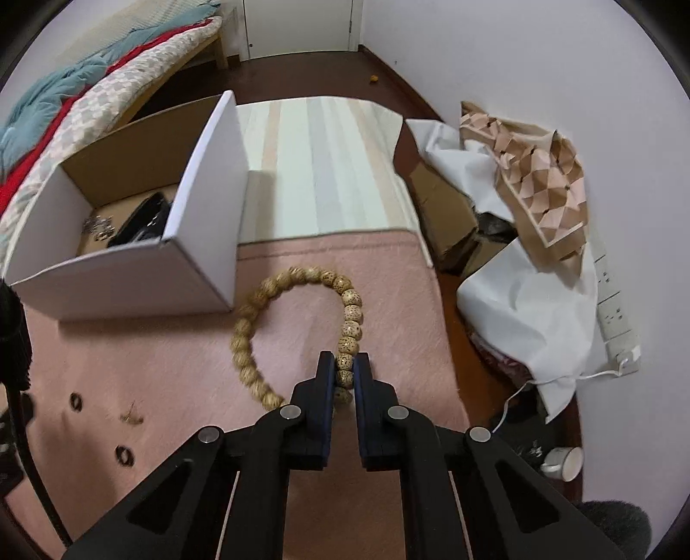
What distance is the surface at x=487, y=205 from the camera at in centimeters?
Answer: 51.1 centimetres
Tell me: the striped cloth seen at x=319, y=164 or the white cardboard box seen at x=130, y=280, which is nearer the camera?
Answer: The white cardboard box
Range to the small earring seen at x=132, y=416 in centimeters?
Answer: 10.5 centimetres
